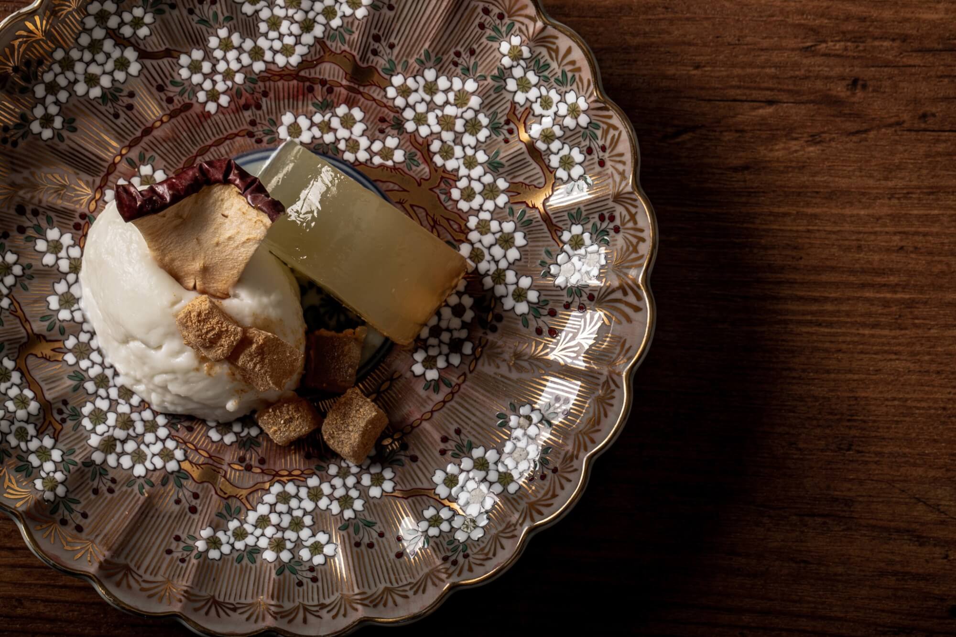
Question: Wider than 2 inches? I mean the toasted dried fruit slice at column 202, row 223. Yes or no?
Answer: No.

